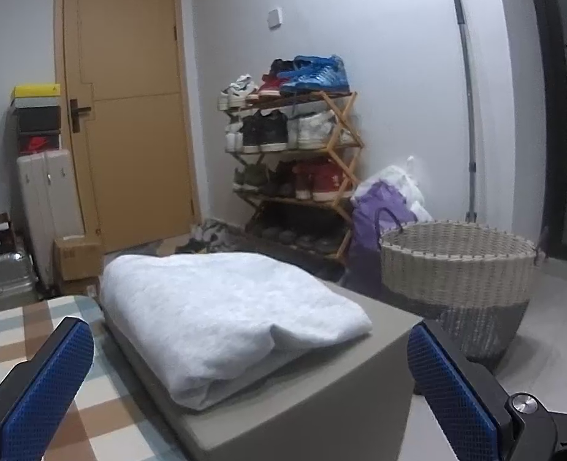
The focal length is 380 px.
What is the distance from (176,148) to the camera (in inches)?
100.20

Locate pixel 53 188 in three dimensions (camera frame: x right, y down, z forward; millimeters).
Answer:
(-1092, -188, 1556)

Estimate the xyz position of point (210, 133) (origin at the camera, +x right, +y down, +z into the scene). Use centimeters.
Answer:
(-50.3, -67.0, 254.1)

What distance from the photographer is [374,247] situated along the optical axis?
4.104 ft

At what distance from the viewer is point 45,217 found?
1.549 meters

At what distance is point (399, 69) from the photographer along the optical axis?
1.307m

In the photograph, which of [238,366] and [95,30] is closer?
[238,366]

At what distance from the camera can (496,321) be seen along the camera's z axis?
90.6 centimetres

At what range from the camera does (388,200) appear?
1289 millimetres

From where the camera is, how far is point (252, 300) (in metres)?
0.500

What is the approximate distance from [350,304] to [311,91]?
1.051 meters

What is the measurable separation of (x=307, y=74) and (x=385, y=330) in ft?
3.842

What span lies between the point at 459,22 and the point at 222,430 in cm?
131.7

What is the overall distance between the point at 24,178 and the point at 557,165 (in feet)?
7.899

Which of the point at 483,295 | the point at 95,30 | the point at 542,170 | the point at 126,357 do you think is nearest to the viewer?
the point at 126,357

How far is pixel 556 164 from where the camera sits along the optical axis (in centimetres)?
131.8

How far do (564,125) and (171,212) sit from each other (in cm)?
244.8

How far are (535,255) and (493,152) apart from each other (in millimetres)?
424

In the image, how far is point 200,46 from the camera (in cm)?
238.1

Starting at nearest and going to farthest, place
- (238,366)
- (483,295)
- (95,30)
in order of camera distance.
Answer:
(238,366)
(483,295)
(95,30)

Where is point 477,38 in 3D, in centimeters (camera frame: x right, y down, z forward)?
(66.5, -62.1, 103.1)

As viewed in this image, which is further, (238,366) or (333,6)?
(333,6)
